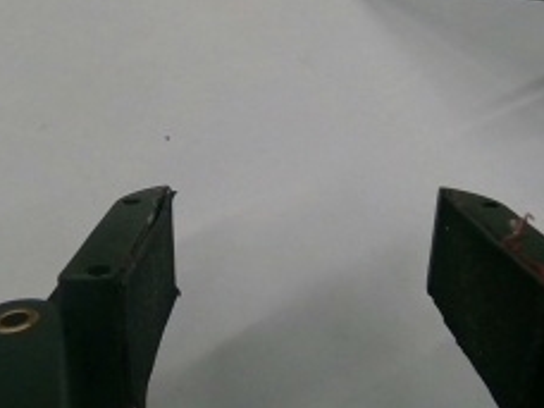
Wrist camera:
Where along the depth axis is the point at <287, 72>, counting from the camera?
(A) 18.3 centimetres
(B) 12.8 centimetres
(A)
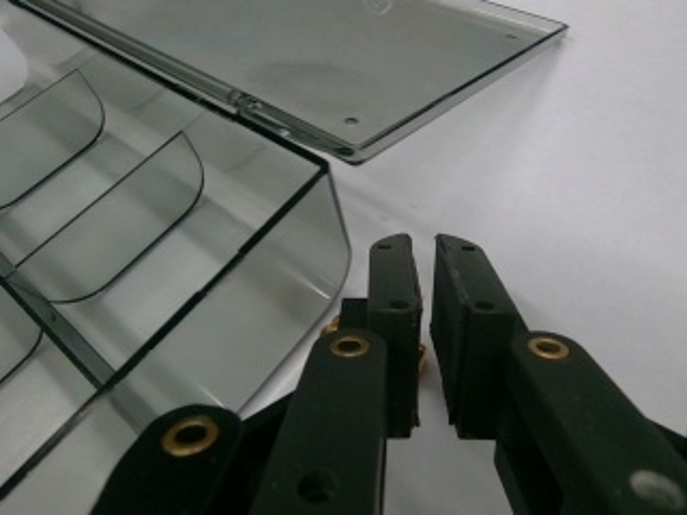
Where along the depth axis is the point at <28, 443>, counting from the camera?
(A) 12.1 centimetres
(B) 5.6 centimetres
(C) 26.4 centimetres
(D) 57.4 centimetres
(A)
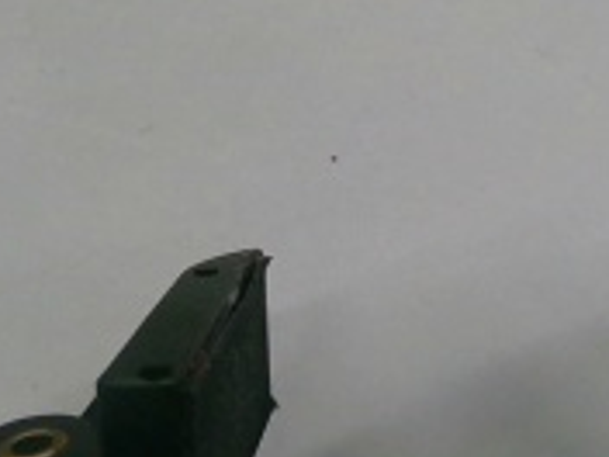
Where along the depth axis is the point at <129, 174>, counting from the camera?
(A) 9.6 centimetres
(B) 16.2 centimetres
(B)
